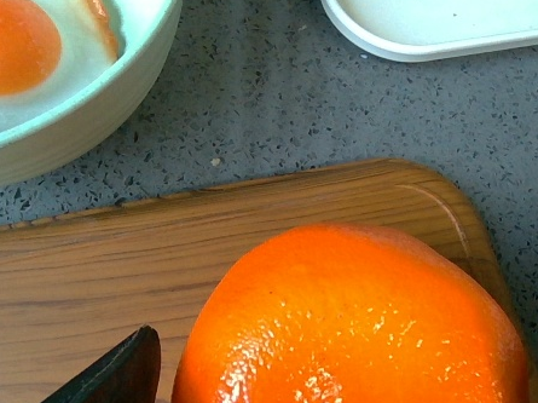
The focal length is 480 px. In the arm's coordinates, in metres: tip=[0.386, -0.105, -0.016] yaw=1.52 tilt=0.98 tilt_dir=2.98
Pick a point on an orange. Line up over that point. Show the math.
Orange: pixel (351, 386)
Going straight down, the gripper lands at: (348, 344)
Error right in the image ≈ -0.005 m
Error up in the image ≈ -0.012 m
Image right, in the arm's axes = (cos(yaw), sin(yaw)) = (cos(1.52), sin(1.52)) = (0.051, 0.999)
Image up, in the arm's axes = (-sin(yaw), cos(yaw)) = (-0.999, 0.051)
Move = error right × image right + error up × image up = -0.005 × (0.051, 0.999) + (-0.012) × (-0.999, 0.051) = (0.012, -0.006) m
Goal = tip + move = (0.386, -0.105) + (0.012, -0.006) = (0.398, -0.111) m
Length of the move = √(0.012² + (-0.006)²) = 0.013 m
Lined up already (within 0.02 m)? 0.013 < 0.02, so yes
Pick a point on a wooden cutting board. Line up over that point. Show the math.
Wooden cutting board: pixel (25, 301)
Going straight down, the gripper lands at: (348, 344)
Error right in the image ≈ -0.080 m
Error up in the image ≈ 0.017 m
Image right, in the arm's axes = (cos(yaw), sin(yaw)) = (cos(1.52), sin(1.52)) = (0.051, 0.999)
Image up, in the arm's axes = (-sin(yaw), cos(yaw)) = (-0.999, 0.051)
Move = error right × image right + error up × image up = -0.080 × (0.051, 0.999) + 0.017 × (-0.999, 0.051) = (-0.021, -0.079) m
Goal = tip + move = (0.386, -0.105) + (-0.021, -0.079) = (0.365, -0.184) m
Length of the move = √((-0.021)² + (-0.079)²) = 0.082 m
Lined up already (within 0.02 m)? 0.082 ≥ 0.02, so no
